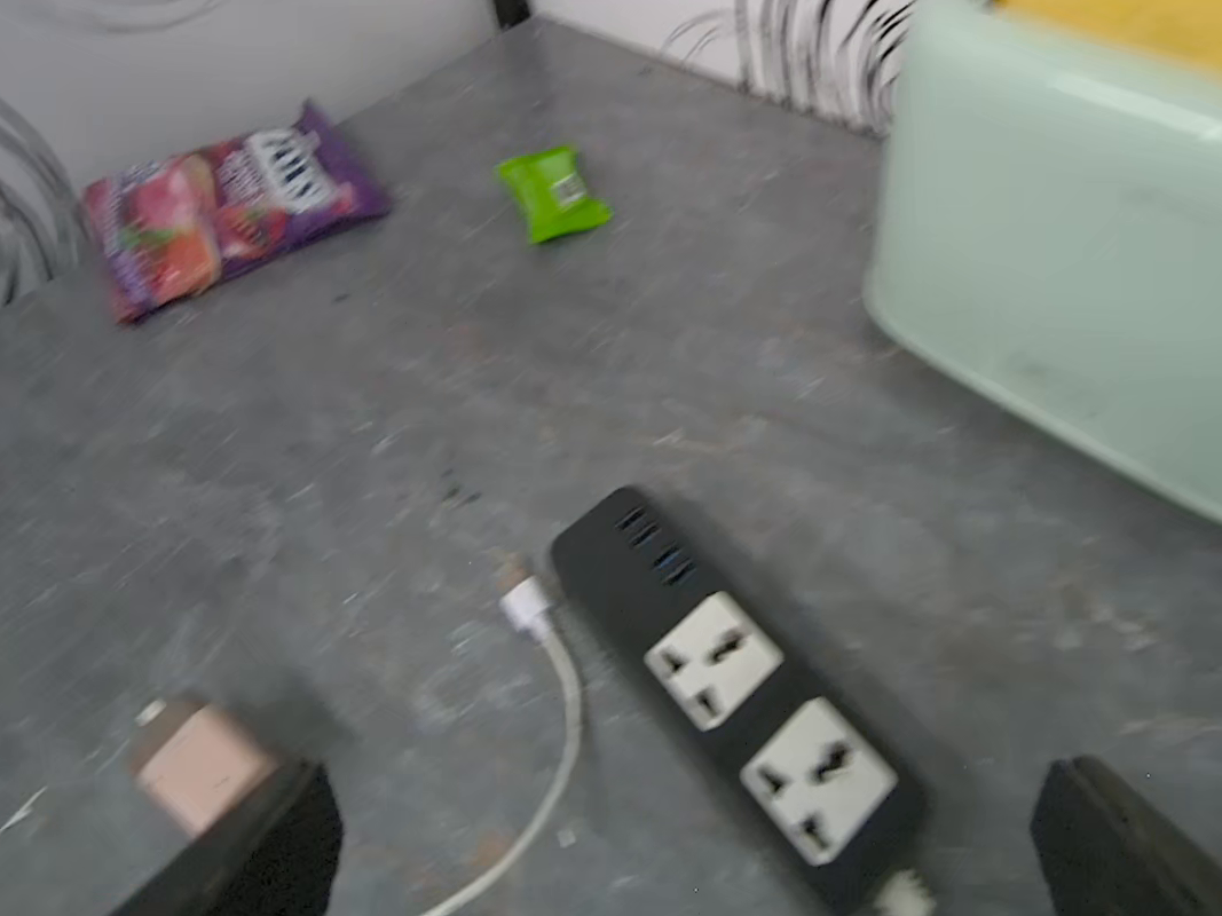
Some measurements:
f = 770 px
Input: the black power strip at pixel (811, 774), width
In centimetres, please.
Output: About 4.8 cm.
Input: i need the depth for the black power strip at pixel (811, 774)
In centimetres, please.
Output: Around 24.3 cm.
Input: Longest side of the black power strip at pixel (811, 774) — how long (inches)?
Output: I'd guess 6.1 in.
